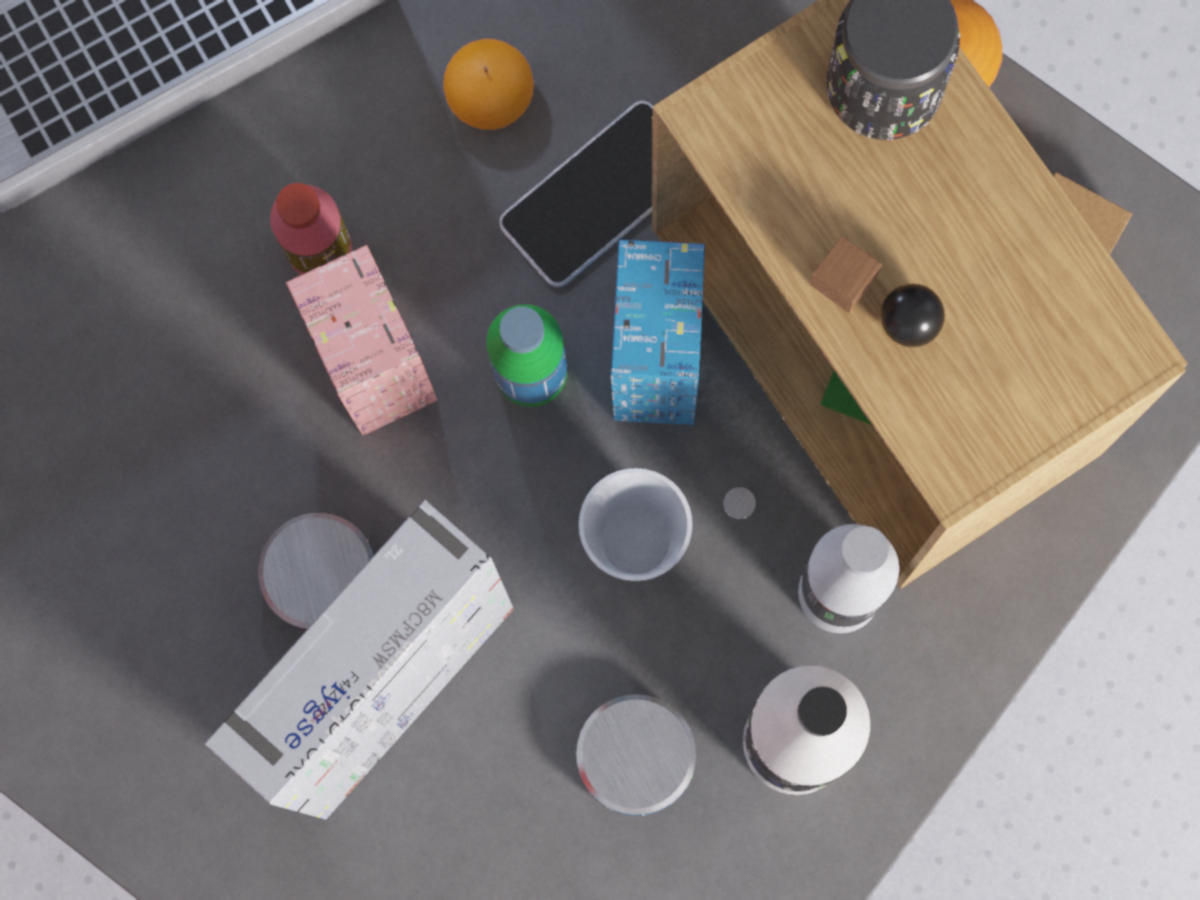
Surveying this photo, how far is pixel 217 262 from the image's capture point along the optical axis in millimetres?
1972

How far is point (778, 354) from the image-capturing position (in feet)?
6.385

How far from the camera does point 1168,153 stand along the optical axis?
9.195ft

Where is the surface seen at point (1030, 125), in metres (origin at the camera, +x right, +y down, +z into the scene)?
(0.324, -0.244, 1.979)

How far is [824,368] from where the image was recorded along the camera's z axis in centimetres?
194.4

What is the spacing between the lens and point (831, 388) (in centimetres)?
193.3

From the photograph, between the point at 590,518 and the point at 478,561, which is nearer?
the point at 478,561

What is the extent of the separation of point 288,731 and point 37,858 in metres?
1.162

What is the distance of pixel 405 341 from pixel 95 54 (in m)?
0.385

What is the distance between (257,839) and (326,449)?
28.9 centimetres

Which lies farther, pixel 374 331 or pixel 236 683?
pixel 236 683

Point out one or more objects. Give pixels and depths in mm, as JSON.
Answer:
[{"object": "bottle", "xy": [527, 355], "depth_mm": 1826}, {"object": "box", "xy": [362, 340], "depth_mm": 1799}]

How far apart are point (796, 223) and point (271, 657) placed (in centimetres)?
53.7

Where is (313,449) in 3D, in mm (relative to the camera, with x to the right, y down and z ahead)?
(-212, 0, 1946)

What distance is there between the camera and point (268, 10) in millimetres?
1992

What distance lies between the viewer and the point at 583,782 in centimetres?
187.1

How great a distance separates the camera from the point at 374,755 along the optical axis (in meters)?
1.867
